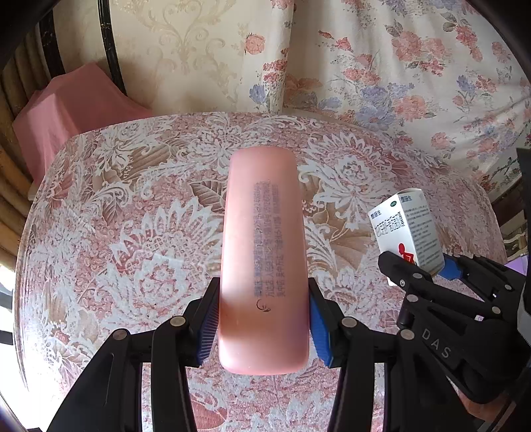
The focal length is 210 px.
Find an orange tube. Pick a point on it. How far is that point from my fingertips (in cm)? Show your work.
Where the fingertips would meet: at (261, 283), depth ~ 13.1 cm
Orange tube: at (264, 326), depth ~ 9.1 cm
Ahead = object depth - fingertip depth = 9.1 - 13.1 = -4.0 cm
Right of the fingertips ~ 0.1 cm
Down from the fingertips ~ 1.2 cm
Total distance = sqrt(ahead**2 + right**2 + down**2) = sqrt((-4.0)**2 + 0.1**2 + 1.2**2) = 4.2 cm
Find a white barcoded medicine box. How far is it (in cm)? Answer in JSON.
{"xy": [402, 222], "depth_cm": 12.0}
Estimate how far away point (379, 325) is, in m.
0.200
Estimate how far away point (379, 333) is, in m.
0.068
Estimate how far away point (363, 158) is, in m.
0.314
